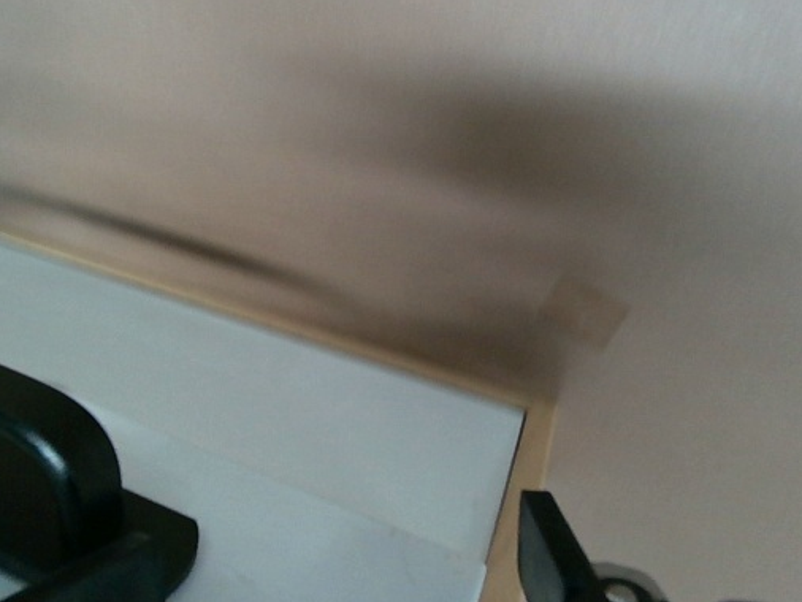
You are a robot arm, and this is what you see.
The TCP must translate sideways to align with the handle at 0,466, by 0.074 metres to the left.
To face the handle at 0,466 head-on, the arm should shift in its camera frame up.
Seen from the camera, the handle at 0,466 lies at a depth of 0.133 metres.
